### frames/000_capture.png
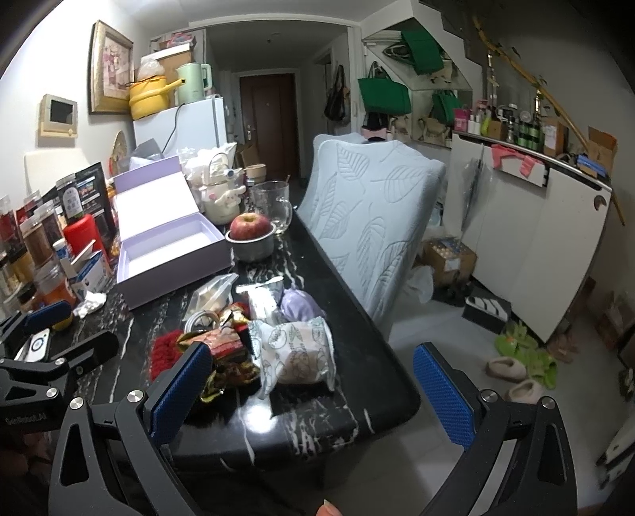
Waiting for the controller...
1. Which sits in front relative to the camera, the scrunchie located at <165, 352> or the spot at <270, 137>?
I'd say the scrunchie located at <165, 352>.
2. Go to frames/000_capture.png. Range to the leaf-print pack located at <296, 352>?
I'd say 8.5 inches.
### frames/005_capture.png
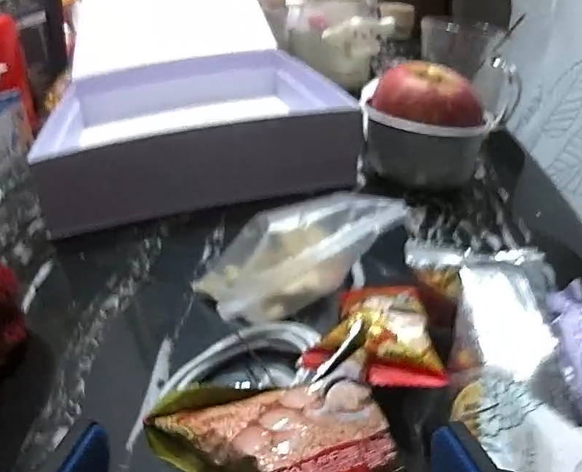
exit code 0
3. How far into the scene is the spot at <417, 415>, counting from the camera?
The camera is 6.4 inches from the spot at <417, 415>.
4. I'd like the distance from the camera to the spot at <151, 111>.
The spot at <151, 111> sits about 17.6 inches away.
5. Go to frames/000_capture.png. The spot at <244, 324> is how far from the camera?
About 11.0 inches.
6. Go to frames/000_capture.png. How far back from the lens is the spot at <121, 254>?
Approximately 16.3 inches.
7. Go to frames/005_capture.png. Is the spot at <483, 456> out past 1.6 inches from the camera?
Yep.
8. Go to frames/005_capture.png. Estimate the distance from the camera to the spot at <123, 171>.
About 10.2 inches from the camera.
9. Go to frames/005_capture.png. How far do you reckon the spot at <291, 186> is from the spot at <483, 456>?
Roughly 9.3 inches.
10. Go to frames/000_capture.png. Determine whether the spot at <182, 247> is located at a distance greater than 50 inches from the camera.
Nope.
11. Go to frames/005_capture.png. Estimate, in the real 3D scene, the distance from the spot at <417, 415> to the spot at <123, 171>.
Just about 8.4 inches.
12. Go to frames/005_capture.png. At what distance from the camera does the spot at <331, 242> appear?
That's 7.6 inches.
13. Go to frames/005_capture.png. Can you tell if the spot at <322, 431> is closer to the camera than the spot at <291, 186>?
Yep.
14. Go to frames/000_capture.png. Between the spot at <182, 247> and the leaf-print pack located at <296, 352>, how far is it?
Approximately 17.3 inches.
